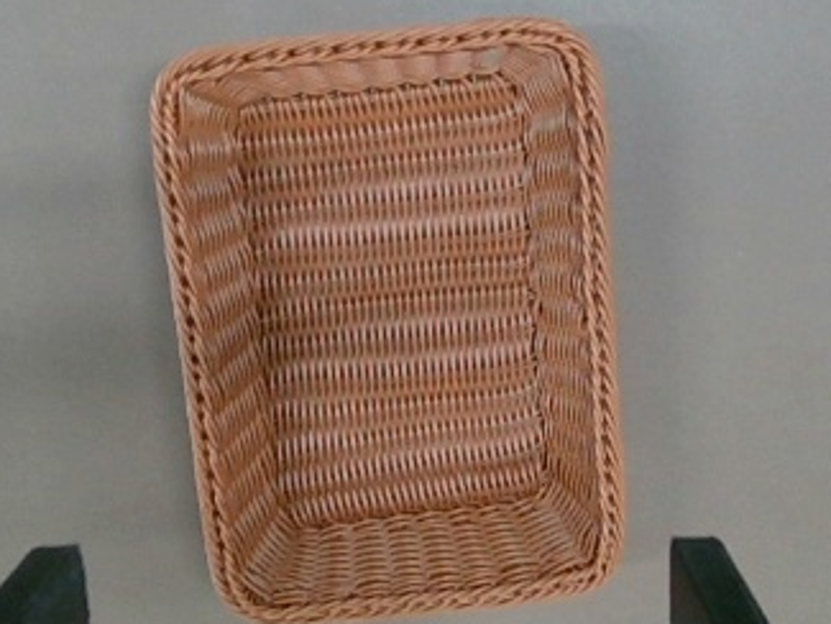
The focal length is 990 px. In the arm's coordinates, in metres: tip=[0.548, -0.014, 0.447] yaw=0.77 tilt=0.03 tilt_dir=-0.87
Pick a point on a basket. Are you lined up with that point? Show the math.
Basket: pixel (384, 195)
Going straight down, the gripper lands at: (422, 188)
Offset right in the picture ~ -0.023 m
Offset up in the picture ~ -0.005 m
Picture right, in the arm's axes = (cos(yaw), sin(yaw)) = (cos(0.77), sin(0.77)) = (0.718, 0.696)
Picture up, in the arm's axes = (-sin(yaw), cos(yaw)) = (-0.696, 0.718)
Move = offset right * picture right + offset up * picture up = -0.023 * (0.718, 0.696) + (-0.005) * (-0.696, 0.718) = (-0.013, -0.020) m
New position = tip + move = (0.548, -0.014) + (-0.013, -0.020) = (0.535, -0.034) m
Distance to move = sqrt((-0.013)**2 + (-0.020)**2) = 0.024 m
Lined up (within 0.02 m)? 0.024 >= 0.02, so no
